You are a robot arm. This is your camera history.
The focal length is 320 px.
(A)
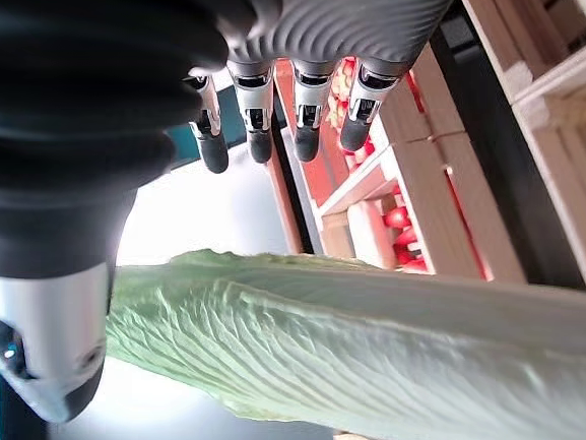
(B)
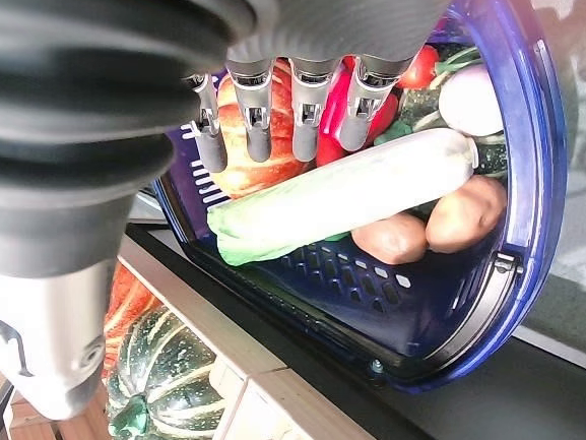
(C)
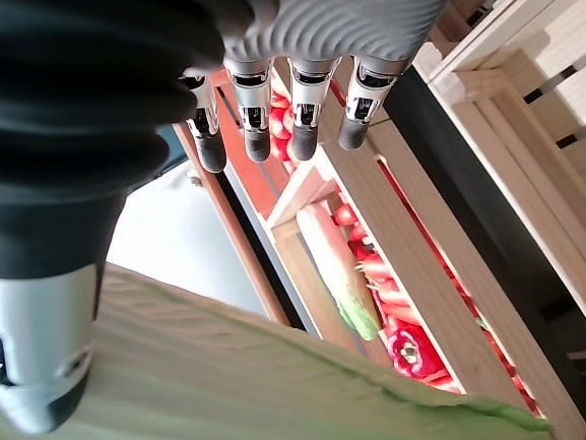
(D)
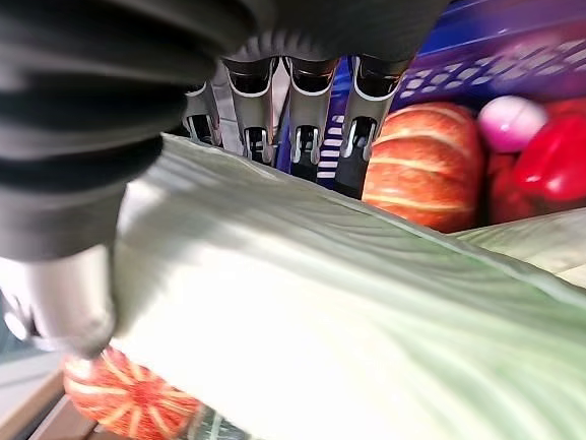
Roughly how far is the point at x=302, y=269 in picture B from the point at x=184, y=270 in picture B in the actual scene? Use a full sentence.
The Euclidean distance from the point at x=302, y=269 in picture B to the point at x=184, y=270 in picture B measures 175 mm.
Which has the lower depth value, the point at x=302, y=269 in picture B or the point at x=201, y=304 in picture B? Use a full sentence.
In the comparison between the point at x=302, y=269 in picture B and the point at x=201, y=304 in picture B, the closer to the camera is the point at x=201, y=304 in picture B.
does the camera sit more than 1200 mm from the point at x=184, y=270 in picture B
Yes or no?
no
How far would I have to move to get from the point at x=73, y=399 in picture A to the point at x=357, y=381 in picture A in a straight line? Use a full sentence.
The straight-line distance between the point at x=73, y=399 in picture A and the point at x=357, y=381 in picture A is 79 mm.
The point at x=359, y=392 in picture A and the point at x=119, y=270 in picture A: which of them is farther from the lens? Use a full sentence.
Out of the point at x=359, y=392 in picture A and the point at x=119, y=270 in picture A, the one further from the camera is the point at x=119, y=270 in picture A.
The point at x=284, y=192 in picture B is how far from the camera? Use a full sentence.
The distance between the camera and the point at x=284, y=192 in picture B comes out to 405 mm.
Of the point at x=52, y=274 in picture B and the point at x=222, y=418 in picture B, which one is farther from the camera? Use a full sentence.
Of the pair the point at x=222, y=418 in picture B and the point at x=52, y=274 in picture B, the one farther out is the point at x=222, y=418 in picture B.
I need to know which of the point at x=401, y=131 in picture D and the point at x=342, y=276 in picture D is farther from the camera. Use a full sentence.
Of the point at x=401, y=131 in picture D and the point at x=342, y=276 in picture D, the more remote from the camera is the point at x=401, y=131 in picture D.
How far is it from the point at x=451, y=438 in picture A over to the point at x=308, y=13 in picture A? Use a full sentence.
Between the point at x=451, y=438 in picture A and the point at x=308, y=13 in picture A, the distance is 119 mm.
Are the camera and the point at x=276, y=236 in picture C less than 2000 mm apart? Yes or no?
yes
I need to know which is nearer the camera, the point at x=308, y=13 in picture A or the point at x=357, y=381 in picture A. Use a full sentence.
Comparing how far the point at x=308, y=13 in picture A and the point at x=357, y=381 in picture A are from the camera, the nearer is the point at x=308, y=13 in picture A.
